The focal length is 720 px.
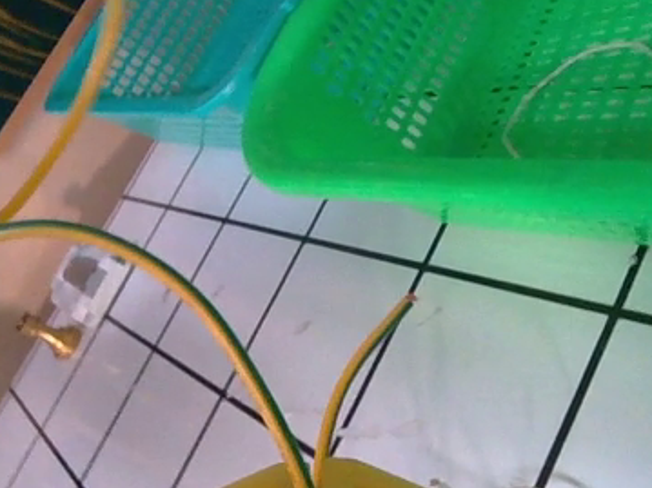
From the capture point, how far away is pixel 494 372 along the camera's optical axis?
284mm

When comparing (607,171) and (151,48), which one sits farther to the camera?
(151,48)

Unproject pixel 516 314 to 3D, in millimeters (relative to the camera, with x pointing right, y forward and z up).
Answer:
(76, 291, -28)

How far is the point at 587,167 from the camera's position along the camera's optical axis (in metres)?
0.17

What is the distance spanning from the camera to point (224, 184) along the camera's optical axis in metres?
0.53

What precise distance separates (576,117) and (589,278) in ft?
0.25

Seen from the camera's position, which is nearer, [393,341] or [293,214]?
[393,341]

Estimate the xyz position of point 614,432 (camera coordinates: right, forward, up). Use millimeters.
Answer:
(95, 240, -62)

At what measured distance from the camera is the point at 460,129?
1.180 ft

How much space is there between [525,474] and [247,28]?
0.49 meters

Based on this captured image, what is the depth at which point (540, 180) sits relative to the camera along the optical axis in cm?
18.0

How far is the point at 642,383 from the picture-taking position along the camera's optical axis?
24.2 centimetres

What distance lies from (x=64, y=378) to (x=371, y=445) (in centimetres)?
33.8

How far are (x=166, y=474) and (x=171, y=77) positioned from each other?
1.250ft

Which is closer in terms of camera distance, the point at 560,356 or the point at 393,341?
the point at 560,356

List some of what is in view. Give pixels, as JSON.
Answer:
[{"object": "thin yellow-green cable", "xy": [64, 229]}]

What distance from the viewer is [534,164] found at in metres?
0.19

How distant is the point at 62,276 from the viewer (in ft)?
1.96
